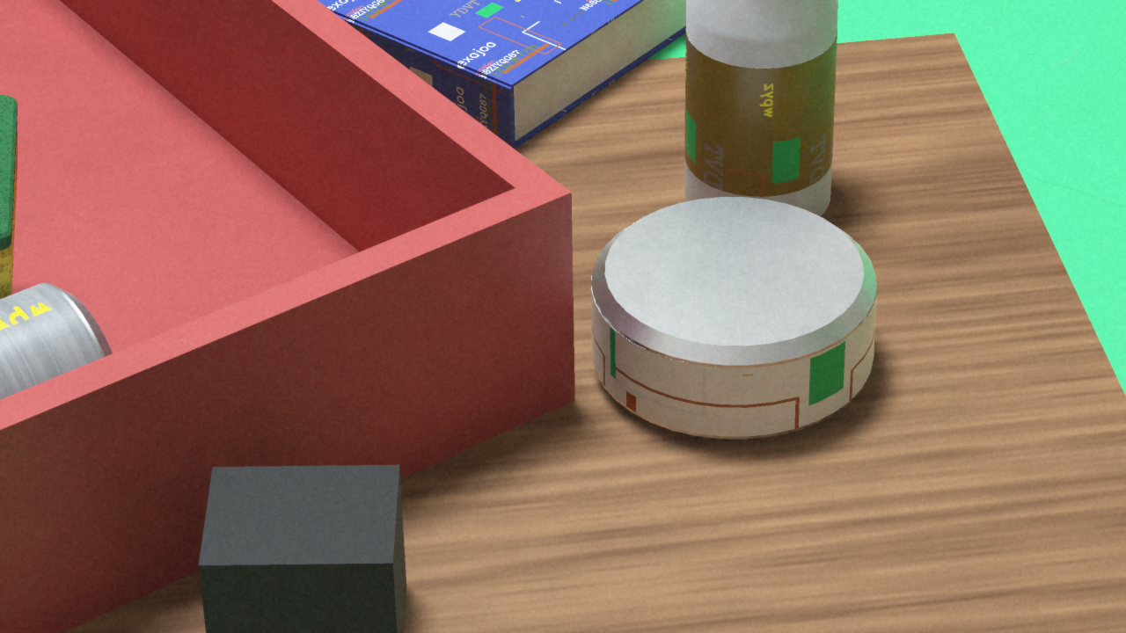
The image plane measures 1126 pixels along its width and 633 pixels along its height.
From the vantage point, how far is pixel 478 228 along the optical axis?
0.902m

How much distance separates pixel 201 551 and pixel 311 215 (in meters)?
0.219

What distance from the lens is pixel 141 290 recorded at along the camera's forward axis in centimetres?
100.4

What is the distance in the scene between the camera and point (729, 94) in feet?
3.281

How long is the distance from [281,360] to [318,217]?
16.2 cm

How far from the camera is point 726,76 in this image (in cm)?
99.7

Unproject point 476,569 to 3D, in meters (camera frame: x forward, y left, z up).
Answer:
(0.898, 0.024, -0.071)

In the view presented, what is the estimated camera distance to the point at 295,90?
3.332 feet

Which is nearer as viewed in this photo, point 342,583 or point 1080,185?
point 342,583

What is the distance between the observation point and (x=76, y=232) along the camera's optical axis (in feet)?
3.382

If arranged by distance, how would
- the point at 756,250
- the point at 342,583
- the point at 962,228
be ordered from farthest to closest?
1. the point at 962,228
2. the point at 756,250
3. the point at 342,583

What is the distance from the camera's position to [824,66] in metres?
1.002

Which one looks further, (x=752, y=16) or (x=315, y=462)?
(x=752, y=16)

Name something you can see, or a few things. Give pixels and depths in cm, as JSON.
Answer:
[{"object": "block", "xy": [303, 550], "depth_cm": 83.9}]

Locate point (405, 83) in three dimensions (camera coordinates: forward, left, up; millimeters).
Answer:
(965, 48, 70)

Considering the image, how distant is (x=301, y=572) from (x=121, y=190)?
0.252m

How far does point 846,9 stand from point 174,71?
24.1cm

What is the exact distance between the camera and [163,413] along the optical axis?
862mm
